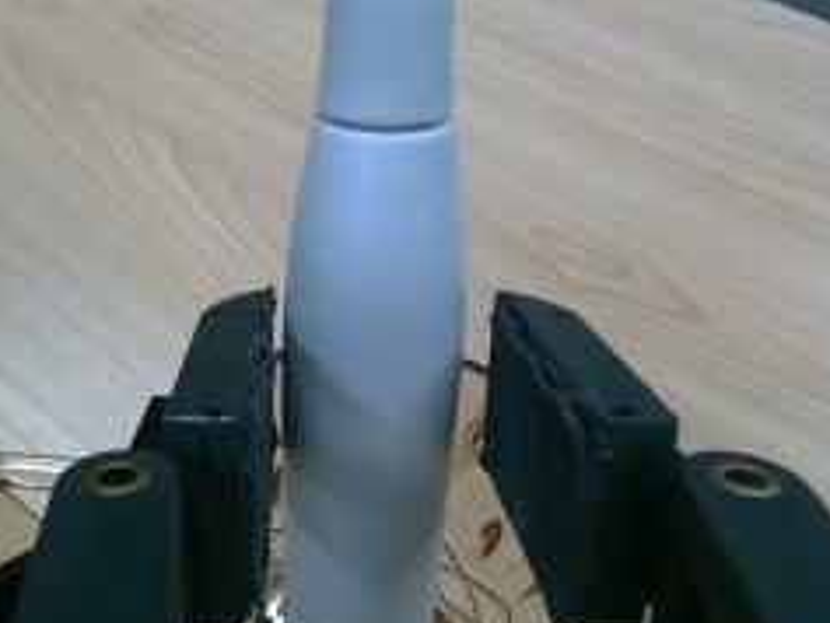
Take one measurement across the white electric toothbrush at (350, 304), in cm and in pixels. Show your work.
Actual size ≈ 2.1 cm
Endpoints: (285, 304), (464, 304)
Apparent size = 464 - 285 = 179 px
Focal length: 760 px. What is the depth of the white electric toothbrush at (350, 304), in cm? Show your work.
Distance = focal length × actual size / apparent size = 760 × 2.1 / 179 = 8.9 cm
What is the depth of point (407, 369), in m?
0.089
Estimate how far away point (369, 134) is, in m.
0.082
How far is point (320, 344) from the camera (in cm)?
9.0
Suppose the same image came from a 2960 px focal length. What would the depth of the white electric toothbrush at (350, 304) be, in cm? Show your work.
Distance = focal length × actual size / apparent size = 2960 × 2.1 / 179 = 34.7 cm
